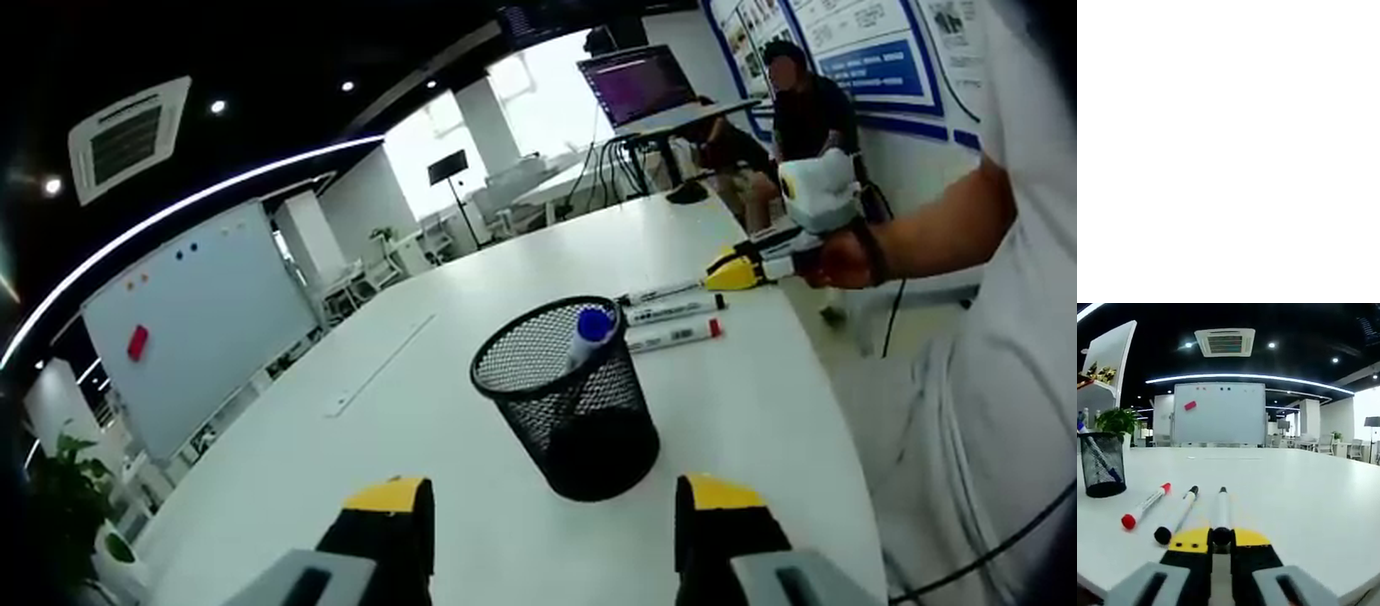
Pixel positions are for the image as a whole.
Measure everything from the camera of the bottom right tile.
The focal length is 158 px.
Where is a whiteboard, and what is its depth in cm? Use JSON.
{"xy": [1219, 413], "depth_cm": 144.2}
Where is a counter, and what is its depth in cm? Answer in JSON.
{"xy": [1313, 498], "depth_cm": 20.0}
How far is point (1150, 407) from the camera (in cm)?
507.2
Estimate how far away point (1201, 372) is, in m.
4.124
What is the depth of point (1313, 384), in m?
4.041
